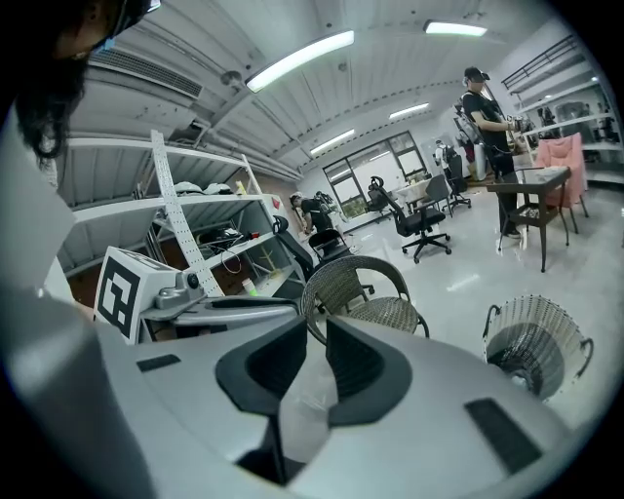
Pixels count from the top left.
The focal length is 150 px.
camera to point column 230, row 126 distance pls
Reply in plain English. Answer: That's 1.72 metres.
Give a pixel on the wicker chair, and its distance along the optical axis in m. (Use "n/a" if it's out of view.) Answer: column 363, row 295, 0.85 metres
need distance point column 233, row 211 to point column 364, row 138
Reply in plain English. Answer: approx 4.92 metres
